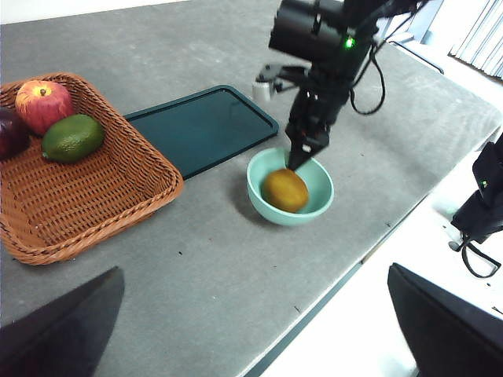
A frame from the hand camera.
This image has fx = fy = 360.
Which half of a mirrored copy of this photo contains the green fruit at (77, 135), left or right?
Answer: Right
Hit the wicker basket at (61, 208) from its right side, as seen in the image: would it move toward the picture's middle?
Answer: No
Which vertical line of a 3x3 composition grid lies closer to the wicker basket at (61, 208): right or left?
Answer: Left
